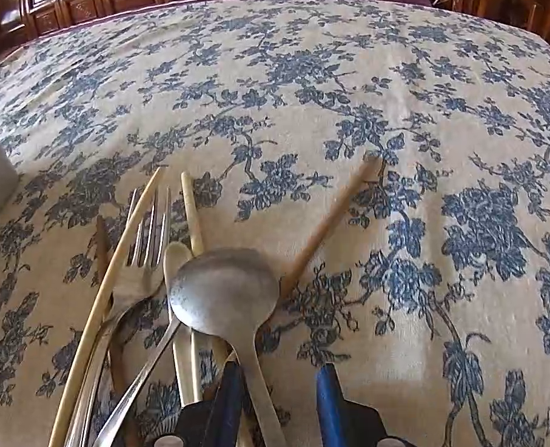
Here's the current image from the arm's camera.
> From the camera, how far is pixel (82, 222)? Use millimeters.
199 millimetres
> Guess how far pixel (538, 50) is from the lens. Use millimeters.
369 millimetres
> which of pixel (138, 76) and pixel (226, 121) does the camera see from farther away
Pixel (138, 76)
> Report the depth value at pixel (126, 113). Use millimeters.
283 millimetres
